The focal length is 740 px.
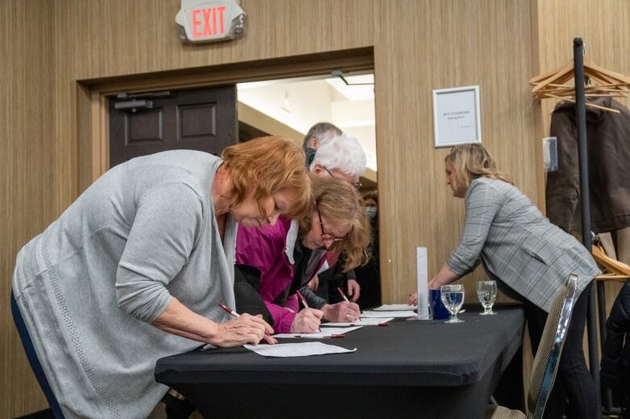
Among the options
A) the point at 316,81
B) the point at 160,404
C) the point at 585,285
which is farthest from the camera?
the point at 316,81

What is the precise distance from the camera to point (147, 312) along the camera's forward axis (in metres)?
1.54

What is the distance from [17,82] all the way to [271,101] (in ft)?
10.3

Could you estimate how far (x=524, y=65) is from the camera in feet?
11.7

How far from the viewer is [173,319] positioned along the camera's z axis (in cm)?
157

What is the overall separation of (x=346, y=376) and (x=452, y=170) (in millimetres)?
2010

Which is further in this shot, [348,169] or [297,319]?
[348,169]

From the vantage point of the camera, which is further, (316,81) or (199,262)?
(316,81)

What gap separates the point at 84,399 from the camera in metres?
1.68

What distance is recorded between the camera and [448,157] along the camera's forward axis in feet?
10.6

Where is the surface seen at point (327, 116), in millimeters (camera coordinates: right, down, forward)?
(143, -1096, 8687)

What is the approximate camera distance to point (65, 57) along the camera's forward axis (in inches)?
170

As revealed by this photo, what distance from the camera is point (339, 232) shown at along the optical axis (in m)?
2.31

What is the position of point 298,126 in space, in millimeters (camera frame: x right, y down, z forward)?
(-167, -862, 7624)

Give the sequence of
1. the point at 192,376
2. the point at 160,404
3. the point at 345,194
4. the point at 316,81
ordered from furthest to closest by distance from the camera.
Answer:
1. the point at 316,81
2. the point at 345,194
3. the point at 160,404
4. the point at 192,376

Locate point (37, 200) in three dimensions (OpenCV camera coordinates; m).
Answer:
(-1.55, -0.05, 4.10)

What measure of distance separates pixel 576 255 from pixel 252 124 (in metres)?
3.29

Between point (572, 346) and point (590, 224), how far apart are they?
805 mm

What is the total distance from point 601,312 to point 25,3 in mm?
3470

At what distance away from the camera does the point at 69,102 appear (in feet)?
14.1

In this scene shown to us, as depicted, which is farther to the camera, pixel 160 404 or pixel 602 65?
pixel 602 65

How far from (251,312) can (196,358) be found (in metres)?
0.52

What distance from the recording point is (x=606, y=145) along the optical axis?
3.65 meters
